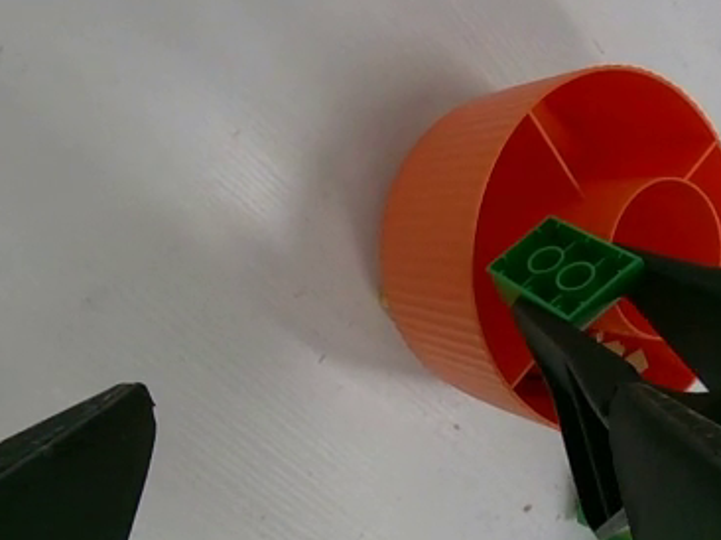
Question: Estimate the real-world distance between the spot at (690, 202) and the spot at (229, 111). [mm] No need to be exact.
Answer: 190 millimeters

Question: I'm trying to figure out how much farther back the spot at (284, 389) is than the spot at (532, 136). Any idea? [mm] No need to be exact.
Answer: 58 millimeters

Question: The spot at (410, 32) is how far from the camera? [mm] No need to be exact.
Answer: 364 millimeters

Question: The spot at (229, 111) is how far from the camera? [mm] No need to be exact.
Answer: 329 millimeters

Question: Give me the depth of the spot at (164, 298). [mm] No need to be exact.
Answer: 321 millimeters

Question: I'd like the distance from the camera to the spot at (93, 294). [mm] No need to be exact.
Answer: 309 millimeters

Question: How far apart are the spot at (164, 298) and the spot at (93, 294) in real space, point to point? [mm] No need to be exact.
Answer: 28 millimeters

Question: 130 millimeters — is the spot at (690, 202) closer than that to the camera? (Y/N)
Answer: N

